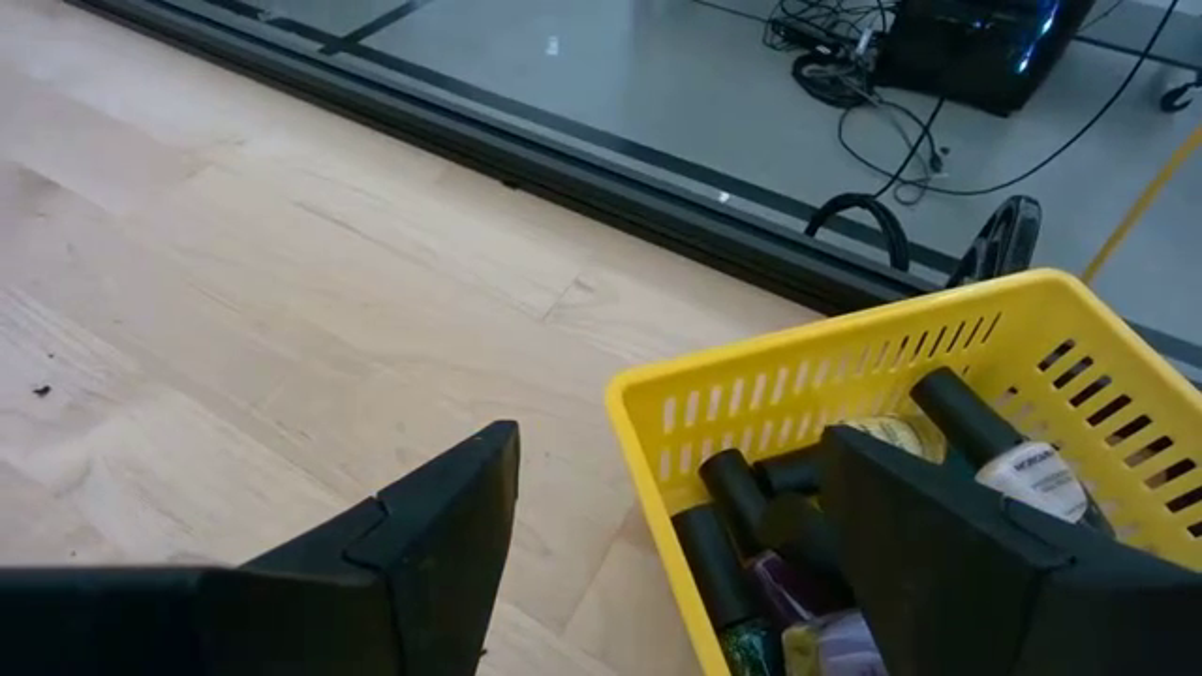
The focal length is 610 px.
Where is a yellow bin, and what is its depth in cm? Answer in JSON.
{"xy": [1024, 331], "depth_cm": 19.5}
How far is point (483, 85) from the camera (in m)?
1.962
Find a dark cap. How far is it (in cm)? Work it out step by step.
Position in the image: (724, 584)
Edge pixels: (693, 509), (738, 623)
Size in pixels = √((738 − 693)² + (623 − 509)²) = 123 px
Physical size ≈ 3.1 cm
Depth = focal length × physical size / size in pixels = 610 × 3.1 / 123 = 15.4 cm
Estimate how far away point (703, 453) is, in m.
0.190
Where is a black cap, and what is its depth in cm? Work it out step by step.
Position in the image: (979, 430)
Edge pixels: (947, 437), (982, 400)
Size in pixels = √((982 − 947)² + (437 − 400)²) = 51 px
Physical size ≈ 1.6 cm
Depth = focal length × physical size / size in pixels = 610 × 1.6 / 51 = 19.1 cm
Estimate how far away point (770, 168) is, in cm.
171.6
